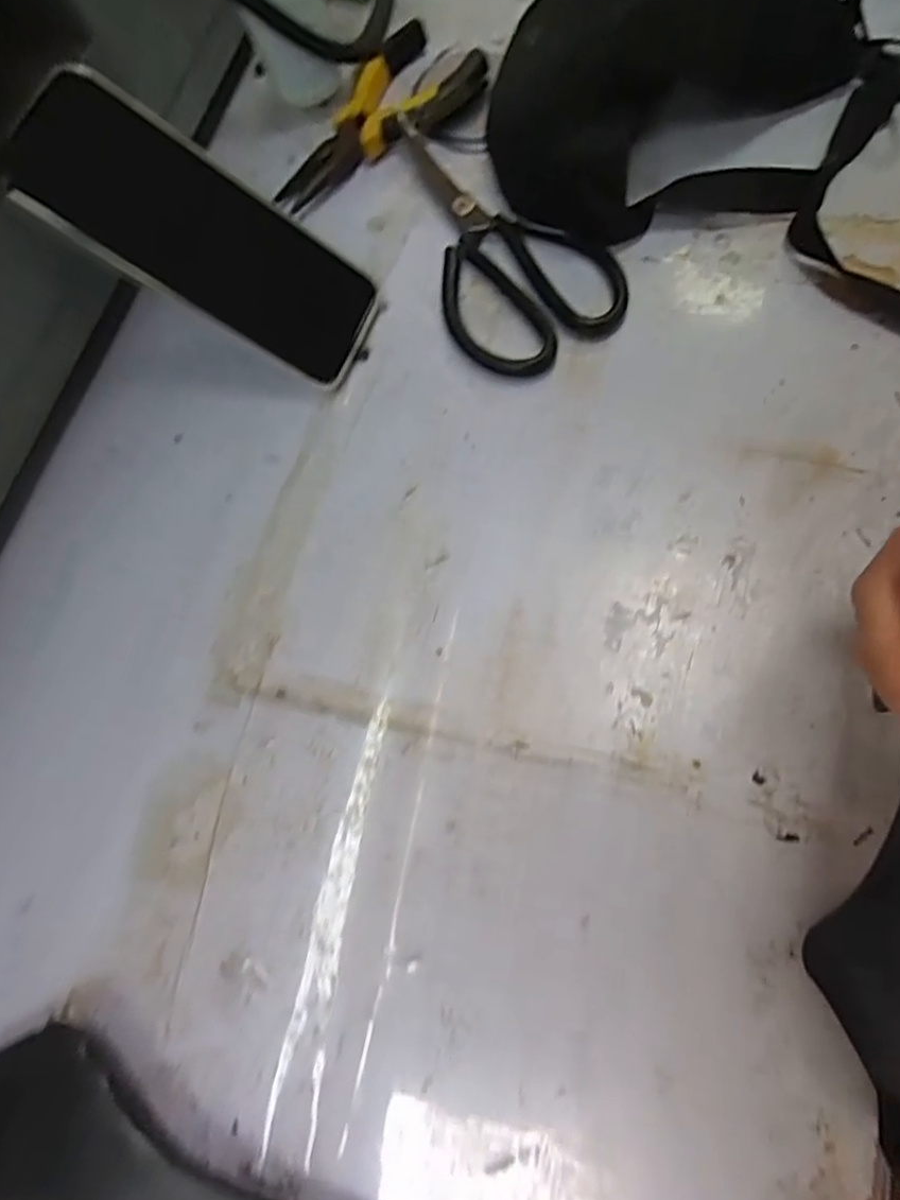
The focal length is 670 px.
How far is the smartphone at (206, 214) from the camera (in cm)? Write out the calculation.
Edge pixels: (24, 114), (356, 361)
True span across the view ≈ 20.9 cm
Span in pixels = sqrt((356 - 24)^2 + (361 - 114)^2) = 414 px
Depth = focal length * true span / span in pixels = 670 * 20.9 / 414 = 33.8 cm
